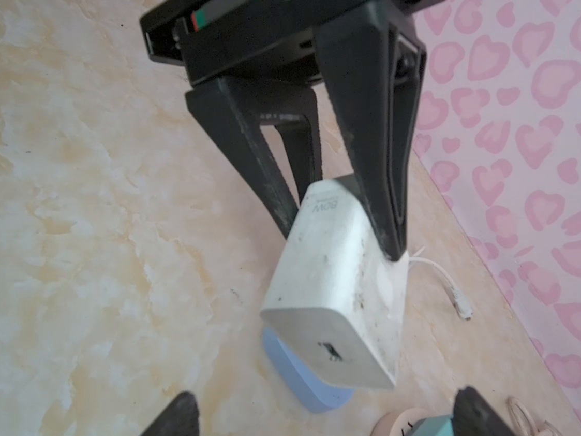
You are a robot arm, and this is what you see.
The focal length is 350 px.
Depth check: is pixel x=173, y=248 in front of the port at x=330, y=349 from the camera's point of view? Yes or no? no
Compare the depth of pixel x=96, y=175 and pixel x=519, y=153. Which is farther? Pixel x=519, y=153 is further.
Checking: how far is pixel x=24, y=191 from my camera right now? Looks like 29.6 cm.
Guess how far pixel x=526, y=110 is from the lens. 54.9 cm, roughly.
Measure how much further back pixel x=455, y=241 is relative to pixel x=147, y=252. By about 26.8 cm.
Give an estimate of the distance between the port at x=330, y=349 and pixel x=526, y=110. Straight line: 62.3 cm.
